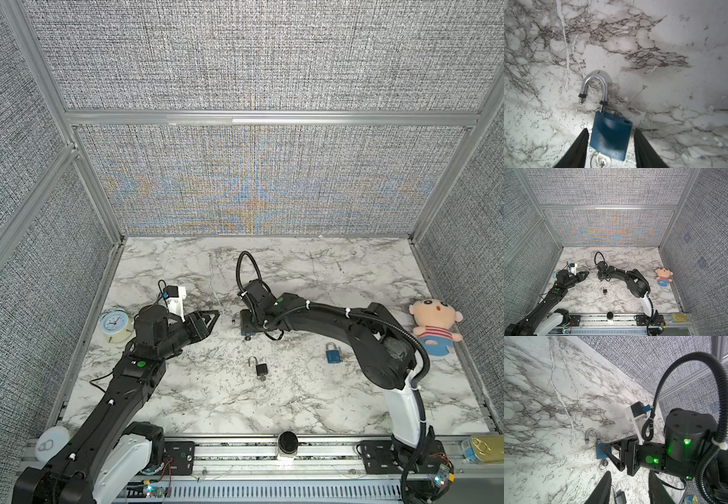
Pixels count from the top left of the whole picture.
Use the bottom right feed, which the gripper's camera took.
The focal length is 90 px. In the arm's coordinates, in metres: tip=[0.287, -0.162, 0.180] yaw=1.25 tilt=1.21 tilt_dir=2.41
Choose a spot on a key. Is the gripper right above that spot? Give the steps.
Key: pixel (605, 463)
Spot straight below the gripper: (566, 482)
Offset right in the image ~ 0.085 m
Offset up in the image ~ 0.044 m
Image right, in the arm's axes = (cos(yaw), sin(yaw)) = (cos(1.25), sin(1.25)) = (0.315, 0.949)
Image up, in the arm's axes = (-sin(yaw), cos(yaw)) = (-0.949, 0.315)
Move = offset right * image right + offset up * image up = 0.085 * (0.315, 0.949) + 0.044 * (-0.949, 0.315) = (-0.015, 0.095) m
Goal = tip + move = (0.287, -0.162) + (-0.015, 0.095) = (0.272, -0.067) m
Length of the move = sqrt((-0.015)**2 + 0.095**2) = 0.096 m
Lined up (within 0.02 m)? 0.096 >= 0.02, so no
